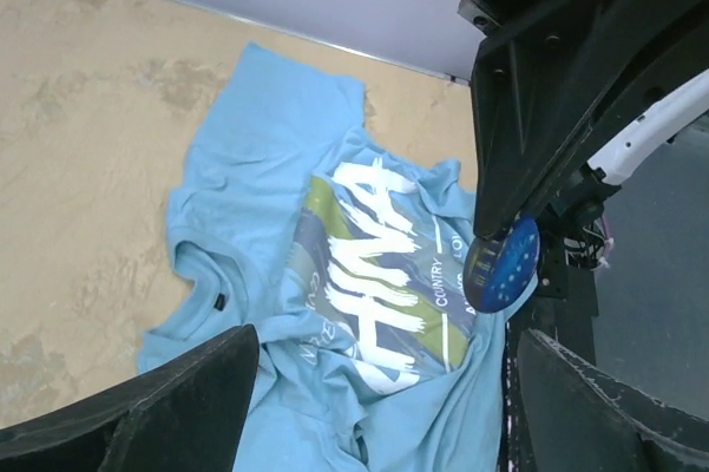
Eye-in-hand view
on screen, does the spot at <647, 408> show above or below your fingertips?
below

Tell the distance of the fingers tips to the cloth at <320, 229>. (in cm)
41.5

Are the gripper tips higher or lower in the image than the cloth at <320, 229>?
lower

